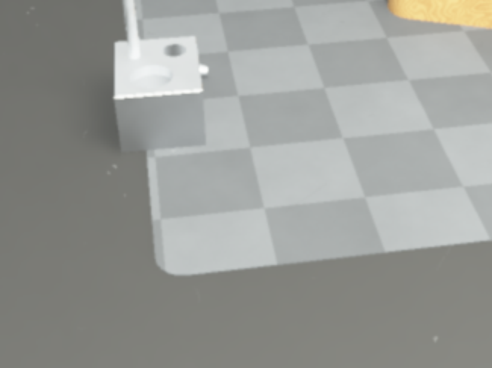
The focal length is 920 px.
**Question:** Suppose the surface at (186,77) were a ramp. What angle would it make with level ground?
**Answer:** 0 deg

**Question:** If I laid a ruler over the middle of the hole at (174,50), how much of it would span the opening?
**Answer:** 1.5 centimeters

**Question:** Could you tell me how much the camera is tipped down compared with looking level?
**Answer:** 39 deg

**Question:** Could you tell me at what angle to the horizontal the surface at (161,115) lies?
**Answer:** 90 deg

